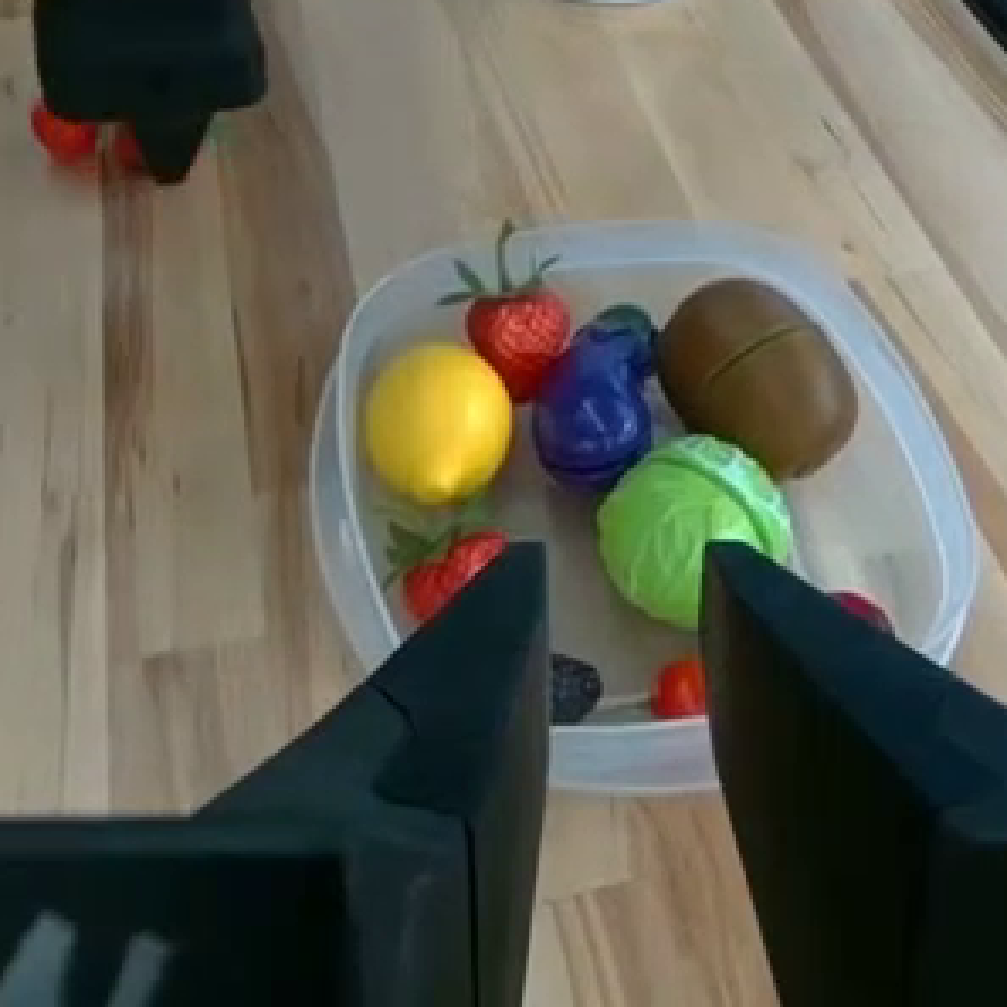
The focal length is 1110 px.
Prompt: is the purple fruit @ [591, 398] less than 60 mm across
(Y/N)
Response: Y

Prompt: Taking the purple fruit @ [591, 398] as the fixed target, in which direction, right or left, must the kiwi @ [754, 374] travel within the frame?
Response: left

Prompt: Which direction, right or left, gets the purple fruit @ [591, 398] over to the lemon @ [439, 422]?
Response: left

